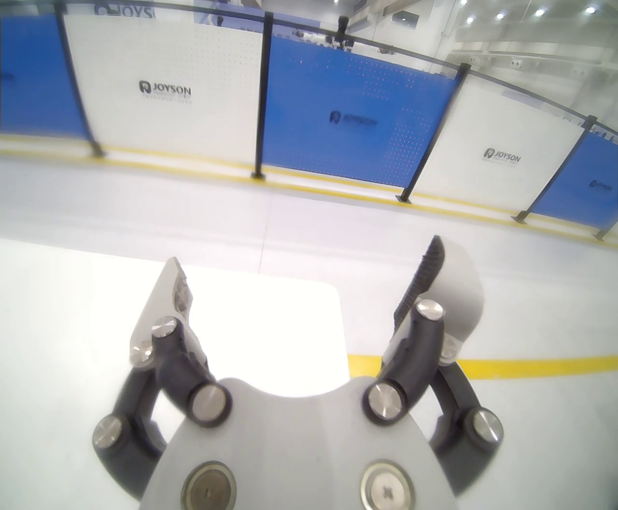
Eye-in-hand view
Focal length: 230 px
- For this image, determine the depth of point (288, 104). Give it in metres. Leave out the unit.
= 1.774
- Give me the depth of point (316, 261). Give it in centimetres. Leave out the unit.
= 144.5
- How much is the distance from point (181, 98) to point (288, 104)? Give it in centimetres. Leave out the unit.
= 82.5
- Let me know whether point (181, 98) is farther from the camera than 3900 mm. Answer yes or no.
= No.
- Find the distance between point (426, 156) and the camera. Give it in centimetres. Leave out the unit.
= 202.8
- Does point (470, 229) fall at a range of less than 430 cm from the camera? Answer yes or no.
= Yes.
